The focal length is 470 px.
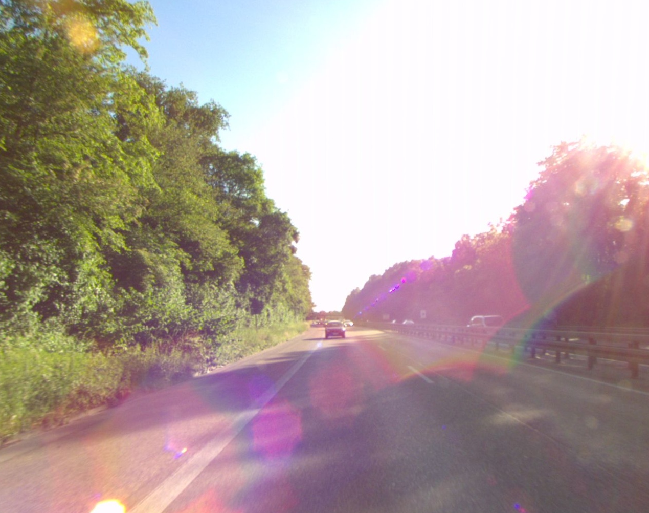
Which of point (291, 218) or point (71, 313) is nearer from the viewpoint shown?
point (71, 313)

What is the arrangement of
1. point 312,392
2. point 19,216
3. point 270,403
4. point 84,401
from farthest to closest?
point 19,216, point 312,392, point 270,403, point 84,401

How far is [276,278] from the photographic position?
133 feet

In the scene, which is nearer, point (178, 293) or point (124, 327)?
point (124, 327)

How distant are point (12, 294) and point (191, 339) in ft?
17.7

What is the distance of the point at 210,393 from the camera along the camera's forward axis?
36.0 ft

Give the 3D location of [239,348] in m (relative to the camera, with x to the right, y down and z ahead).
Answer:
(-4.30, 4.38, 21.61)

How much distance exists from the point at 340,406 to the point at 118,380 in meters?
4.77

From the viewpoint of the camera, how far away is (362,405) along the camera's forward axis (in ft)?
28.4

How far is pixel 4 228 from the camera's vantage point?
11.7 meters

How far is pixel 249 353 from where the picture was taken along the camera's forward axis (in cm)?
2255

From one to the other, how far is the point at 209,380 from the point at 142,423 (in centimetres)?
575

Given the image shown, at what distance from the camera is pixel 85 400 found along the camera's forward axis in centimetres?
828

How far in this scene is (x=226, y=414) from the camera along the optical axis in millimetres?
8361

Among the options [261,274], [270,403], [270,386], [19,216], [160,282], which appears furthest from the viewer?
[261,274]

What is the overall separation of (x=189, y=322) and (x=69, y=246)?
4267 mm

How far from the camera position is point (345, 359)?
1863cm

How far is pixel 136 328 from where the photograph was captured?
14.4 m

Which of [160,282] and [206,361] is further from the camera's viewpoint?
[160,282]

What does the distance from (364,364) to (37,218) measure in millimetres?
11148

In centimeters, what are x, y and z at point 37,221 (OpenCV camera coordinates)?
(-787, -85, 1304)

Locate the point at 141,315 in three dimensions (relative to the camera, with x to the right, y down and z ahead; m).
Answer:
(-6.59, 2.12, 16.33)

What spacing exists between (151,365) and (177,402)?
2.14m
